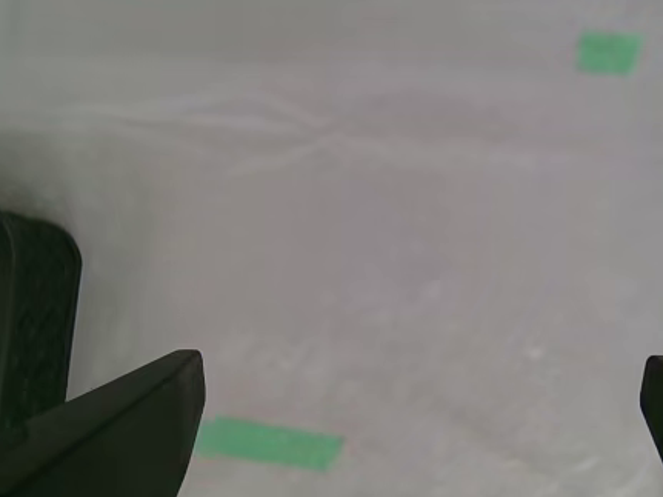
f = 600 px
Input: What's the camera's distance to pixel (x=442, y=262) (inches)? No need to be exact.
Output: 11 in
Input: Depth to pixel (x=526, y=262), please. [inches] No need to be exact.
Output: 11 in
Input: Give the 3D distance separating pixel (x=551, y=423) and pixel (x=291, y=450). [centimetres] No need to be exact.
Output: 13 cm
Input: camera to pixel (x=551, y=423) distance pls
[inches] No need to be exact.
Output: 11 in
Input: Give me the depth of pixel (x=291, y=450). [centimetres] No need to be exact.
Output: 30 cm
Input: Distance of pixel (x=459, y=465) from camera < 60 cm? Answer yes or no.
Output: yes
